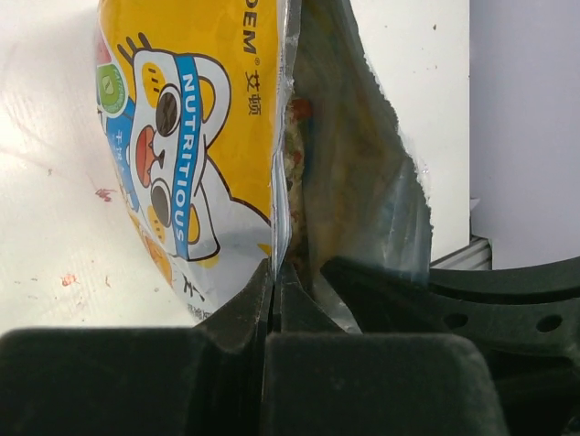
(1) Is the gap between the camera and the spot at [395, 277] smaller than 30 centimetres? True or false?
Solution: True
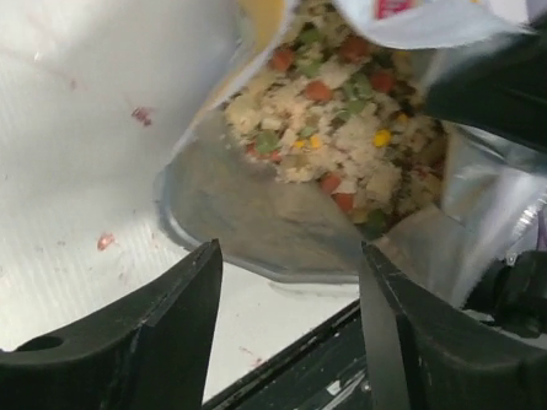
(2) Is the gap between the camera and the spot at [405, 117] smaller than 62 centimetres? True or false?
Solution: True
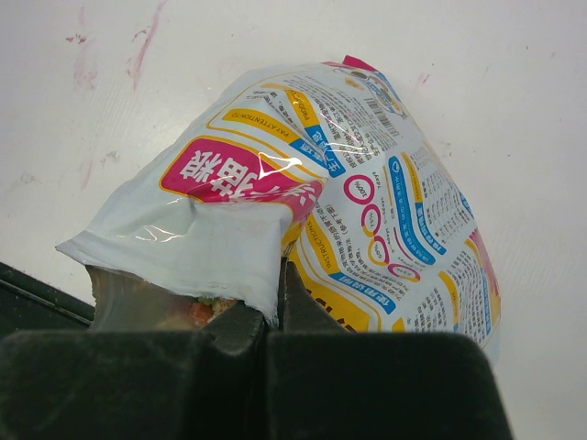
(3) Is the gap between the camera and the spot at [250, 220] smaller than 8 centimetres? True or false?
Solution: False
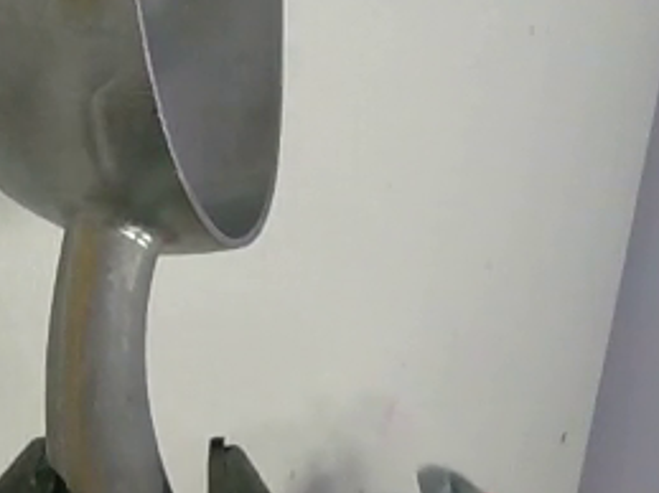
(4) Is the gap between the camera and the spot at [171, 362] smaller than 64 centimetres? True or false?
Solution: True
